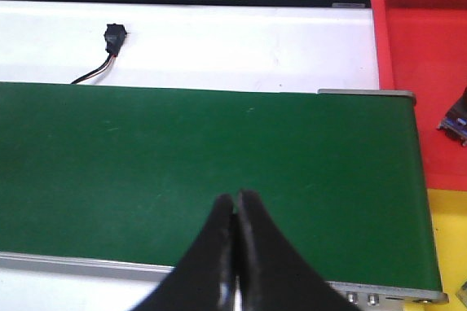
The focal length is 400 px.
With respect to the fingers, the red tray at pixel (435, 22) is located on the right.
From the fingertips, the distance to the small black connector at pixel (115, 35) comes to 399 millimeters.
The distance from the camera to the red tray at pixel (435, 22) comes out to 448 millimeters.
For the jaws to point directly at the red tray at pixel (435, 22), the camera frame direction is up.
